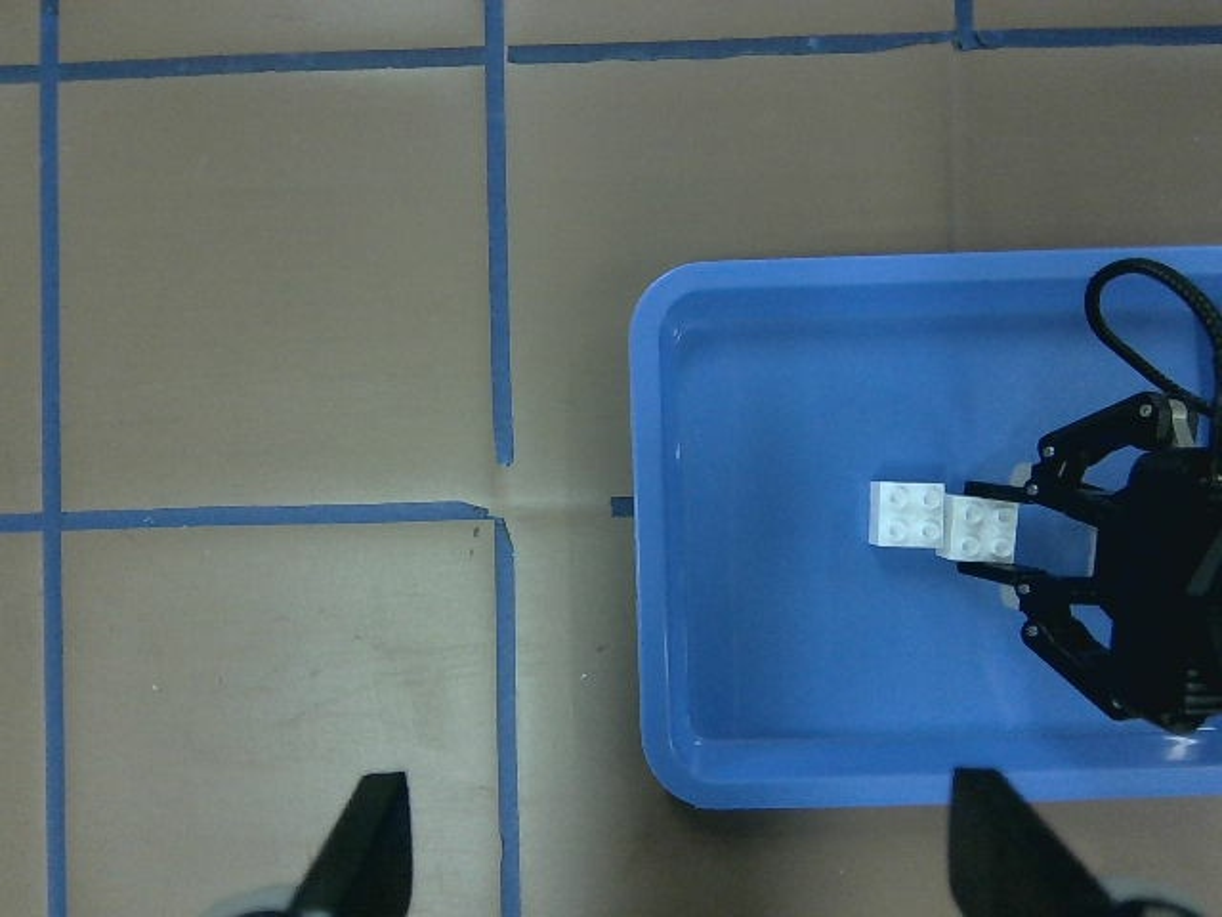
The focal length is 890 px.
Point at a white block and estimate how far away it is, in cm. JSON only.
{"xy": [905, 507], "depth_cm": 43.9}
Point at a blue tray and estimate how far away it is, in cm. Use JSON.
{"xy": [825, 669], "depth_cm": 45.7}
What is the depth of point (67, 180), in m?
0.473
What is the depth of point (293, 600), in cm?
46.6
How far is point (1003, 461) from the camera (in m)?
0.456
